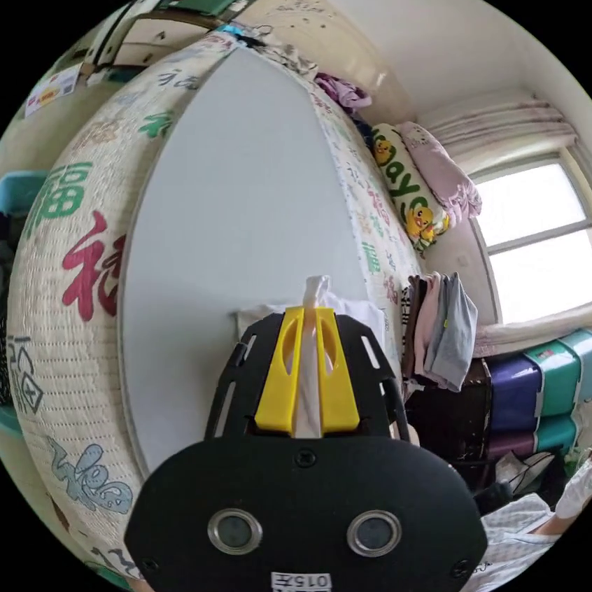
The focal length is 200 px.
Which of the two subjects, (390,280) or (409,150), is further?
(409,150)

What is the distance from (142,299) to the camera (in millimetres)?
156

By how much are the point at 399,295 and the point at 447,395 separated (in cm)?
71.9

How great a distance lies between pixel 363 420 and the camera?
0.06 meters

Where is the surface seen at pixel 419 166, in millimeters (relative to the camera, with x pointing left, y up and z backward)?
(-811, 885, -997)

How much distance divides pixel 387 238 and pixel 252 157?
0.65 m

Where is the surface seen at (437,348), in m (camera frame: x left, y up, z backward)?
(-0.495, -0.180, -0.564)

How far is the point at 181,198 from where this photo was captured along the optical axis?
0.672 ft

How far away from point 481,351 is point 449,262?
0.80 meters

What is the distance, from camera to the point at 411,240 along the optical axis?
1.26 meters

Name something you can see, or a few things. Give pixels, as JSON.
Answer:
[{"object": "window", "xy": [546, 241]}]

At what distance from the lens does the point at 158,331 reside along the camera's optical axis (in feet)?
0.52

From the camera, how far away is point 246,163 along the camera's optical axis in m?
0.29

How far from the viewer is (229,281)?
22.8 centimetres

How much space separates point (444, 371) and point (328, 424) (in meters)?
0.77

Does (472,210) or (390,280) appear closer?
(390,280)

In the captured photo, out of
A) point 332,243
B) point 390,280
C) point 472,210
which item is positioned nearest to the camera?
point 332,243

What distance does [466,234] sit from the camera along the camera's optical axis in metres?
1.23
